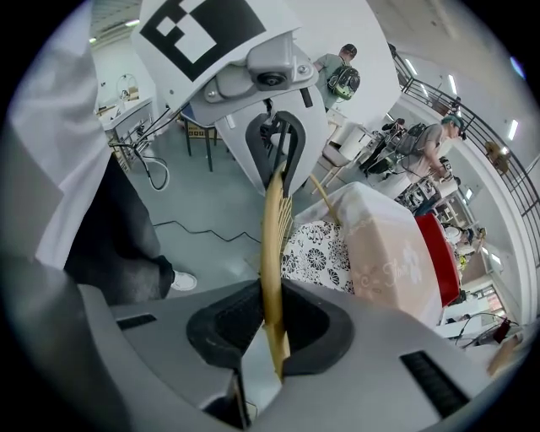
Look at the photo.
The range from the camera to point (362, 265) is 32 cm.
As the crow flies, point (362, 265) to point (204, 186) is 112 cm.
In camera coordinates, point (191, 156) has a depth of 108 cm.
The camera sees point (204, 186) at a depth of 97 cm.
The camera is separated from point (240, 174) by 116 cm.
From the camera's viewpoint, the closer of point (251, 190) and point (322, 210) is point (322, 210).
